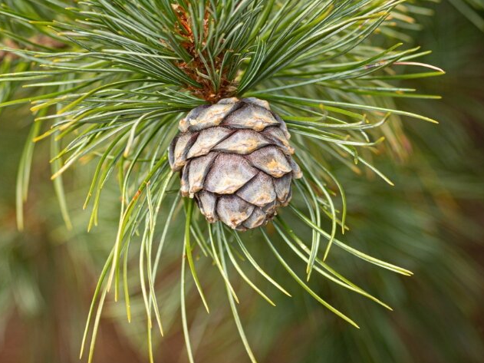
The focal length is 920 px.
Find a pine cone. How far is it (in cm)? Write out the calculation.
Location: (235, 161)
Edge pixels: (203, 106), (268, 221)
Apparent size = sqrt((268 - 203)^2 + (221 - 106)^2) = 132 px
Real size: about 5.9 cm
Distance from the camera = focal length * real size / apparent size = 920 * 5.9 / 132 = 41.1 cm
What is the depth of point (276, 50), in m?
0.42
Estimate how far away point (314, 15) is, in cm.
41.8
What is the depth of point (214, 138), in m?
0.41
